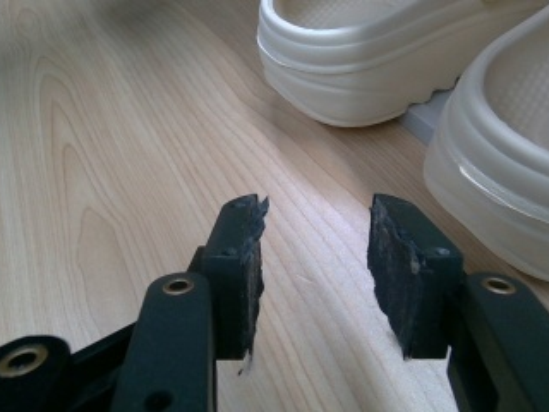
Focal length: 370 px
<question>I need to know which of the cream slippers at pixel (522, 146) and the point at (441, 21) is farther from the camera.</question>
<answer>the point at (441, 21)</answer>
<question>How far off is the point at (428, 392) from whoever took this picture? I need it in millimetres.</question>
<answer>roughly 131 mm</answer>
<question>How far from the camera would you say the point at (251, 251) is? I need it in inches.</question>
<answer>roughly 3.1 in</answer>
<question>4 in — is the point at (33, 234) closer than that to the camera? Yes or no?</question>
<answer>no</answer>
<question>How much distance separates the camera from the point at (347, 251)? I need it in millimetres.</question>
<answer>roughly 165 mm</answer>
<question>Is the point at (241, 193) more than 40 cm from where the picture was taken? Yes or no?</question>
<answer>no</answer>
